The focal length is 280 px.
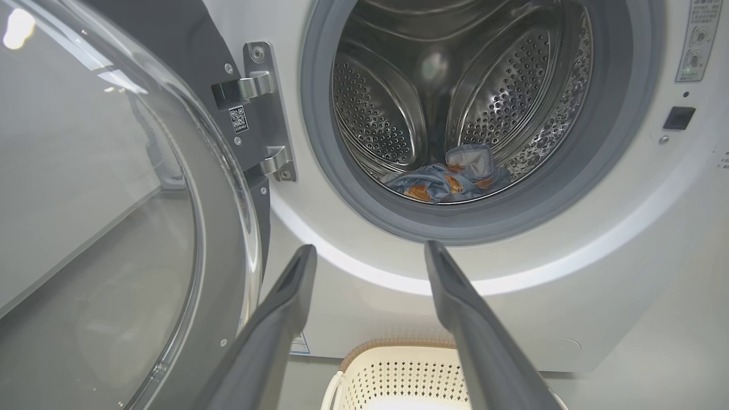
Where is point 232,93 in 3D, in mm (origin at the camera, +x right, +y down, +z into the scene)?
(-113, -107, 237)

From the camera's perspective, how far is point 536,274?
370 millimetres

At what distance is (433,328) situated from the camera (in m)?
0.42

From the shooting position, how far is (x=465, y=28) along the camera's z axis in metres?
0.49

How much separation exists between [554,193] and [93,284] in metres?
0.41

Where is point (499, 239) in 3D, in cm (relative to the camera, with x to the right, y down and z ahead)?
(17.6, 2.9, 35.9)

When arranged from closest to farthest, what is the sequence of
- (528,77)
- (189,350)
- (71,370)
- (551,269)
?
(71,370) < (189,350) < (551,269) < (528,77)

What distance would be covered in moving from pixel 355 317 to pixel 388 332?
6.4 cm

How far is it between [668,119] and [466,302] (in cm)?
34.6

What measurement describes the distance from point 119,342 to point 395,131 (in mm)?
597

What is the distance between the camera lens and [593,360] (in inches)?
17.58

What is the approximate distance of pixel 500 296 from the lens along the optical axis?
1.275 feet

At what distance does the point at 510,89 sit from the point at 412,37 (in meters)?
0.23

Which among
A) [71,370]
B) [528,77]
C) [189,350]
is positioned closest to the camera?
[71,370]

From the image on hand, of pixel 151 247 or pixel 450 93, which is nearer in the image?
pixel 151 247

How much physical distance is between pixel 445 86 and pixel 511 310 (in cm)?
43.5

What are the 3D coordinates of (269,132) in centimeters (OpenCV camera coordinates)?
(-10.0, -9.1, 29.6)

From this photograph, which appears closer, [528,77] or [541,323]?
[541,323]

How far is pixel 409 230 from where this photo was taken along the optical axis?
36.3 centimetres

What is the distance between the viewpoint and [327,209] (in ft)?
1.15

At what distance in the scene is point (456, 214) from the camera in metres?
0.36

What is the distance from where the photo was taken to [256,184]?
272 millimetres

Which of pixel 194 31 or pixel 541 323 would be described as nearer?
pixel 194 31
